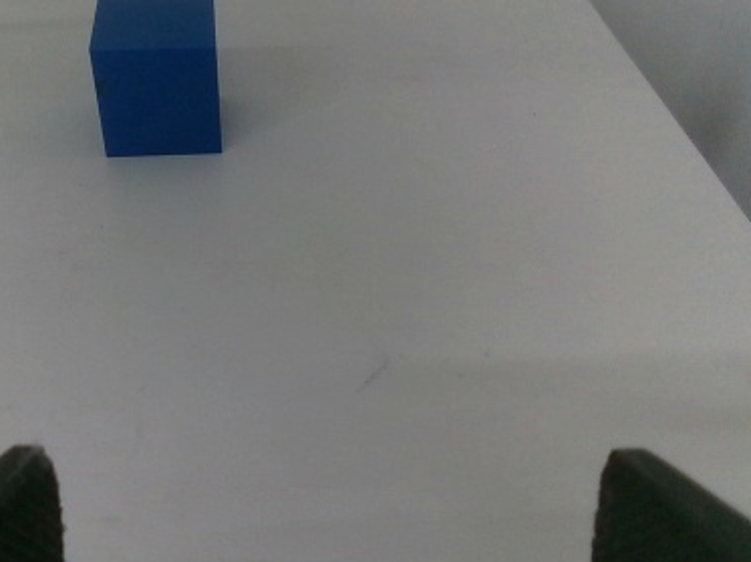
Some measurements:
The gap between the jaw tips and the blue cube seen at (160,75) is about 28.1 cm.
